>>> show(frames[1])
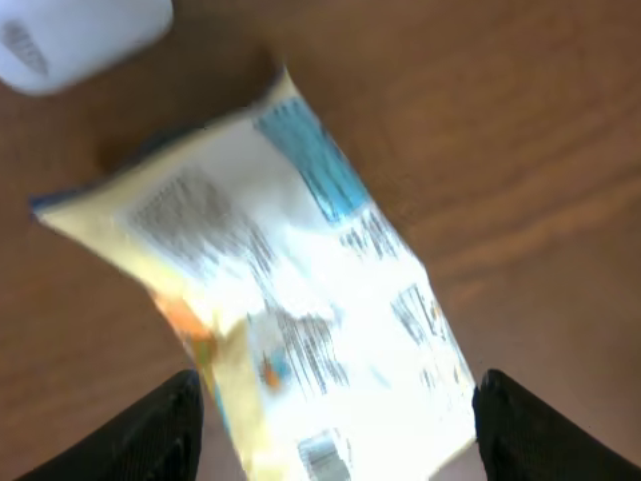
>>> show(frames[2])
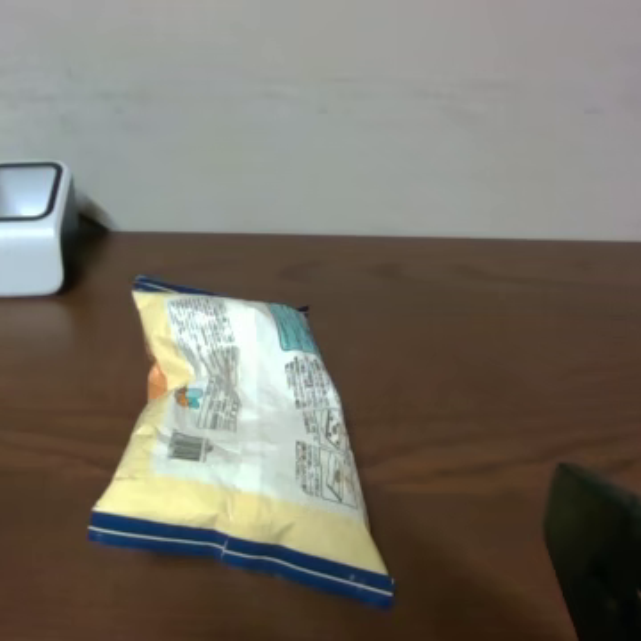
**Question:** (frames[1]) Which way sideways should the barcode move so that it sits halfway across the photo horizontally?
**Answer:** Right

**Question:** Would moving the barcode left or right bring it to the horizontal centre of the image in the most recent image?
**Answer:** Right

